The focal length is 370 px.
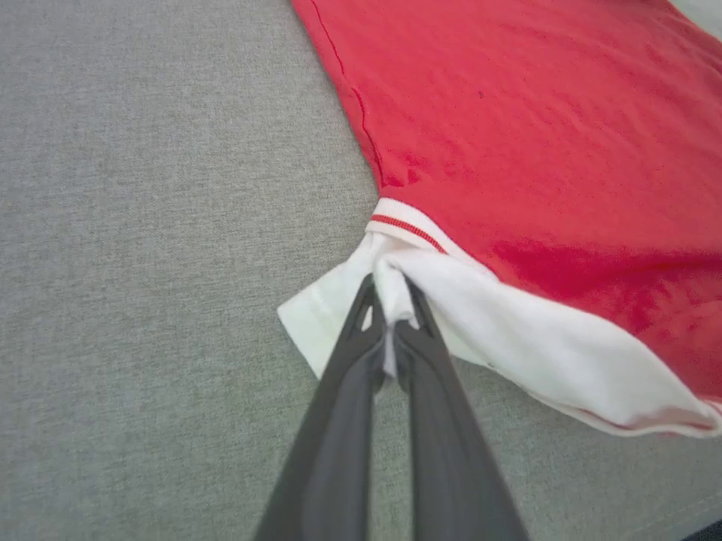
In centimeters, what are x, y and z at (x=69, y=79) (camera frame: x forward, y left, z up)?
(18.1, 14.7, 9.7)

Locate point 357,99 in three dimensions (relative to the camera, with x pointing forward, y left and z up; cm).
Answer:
(19.0, 0.2, 9.0)

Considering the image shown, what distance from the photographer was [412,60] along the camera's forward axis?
21.2cm

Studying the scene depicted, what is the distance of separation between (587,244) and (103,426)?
216 millimetres

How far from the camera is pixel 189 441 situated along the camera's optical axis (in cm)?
13.4

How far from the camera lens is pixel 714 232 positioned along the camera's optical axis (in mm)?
190

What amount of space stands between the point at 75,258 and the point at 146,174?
0.045 metres

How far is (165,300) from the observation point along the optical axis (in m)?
0.147

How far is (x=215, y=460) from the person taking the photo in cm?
13.4

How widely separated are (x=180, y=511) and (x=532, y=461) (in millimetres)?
135

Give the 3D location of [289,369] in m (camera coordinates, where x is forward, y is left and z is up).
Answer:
(0.146, 0.028, -0.038)

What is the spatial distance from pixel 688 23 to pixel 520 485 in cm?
38.0

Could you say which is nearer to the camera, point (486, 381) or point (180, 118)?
point (486, 381)

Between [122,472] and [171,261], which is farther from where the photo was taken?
[171,261]

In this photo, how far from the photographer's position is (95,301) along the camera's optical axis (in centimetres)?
14.4

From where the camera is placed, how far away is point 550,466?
0.150m

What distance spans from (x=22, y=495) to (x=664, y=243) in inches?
11.53

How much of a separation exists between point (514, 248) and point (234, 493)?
0.498ft

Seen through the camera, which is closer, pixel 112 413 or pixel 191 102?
pixel 112 413

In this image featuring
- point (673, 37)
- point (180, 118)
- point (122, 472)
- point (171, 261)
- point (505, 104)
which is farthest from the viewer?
point (673, 37)

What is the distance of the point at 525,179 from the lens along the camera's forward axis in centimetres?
19.0

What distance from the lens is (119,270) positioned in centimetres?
14.9

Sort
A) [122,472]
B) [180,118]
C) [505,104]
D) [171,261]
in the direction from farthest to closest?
1. [505,104]
2. [180,118]
3. [171,261]
4. [122,472]
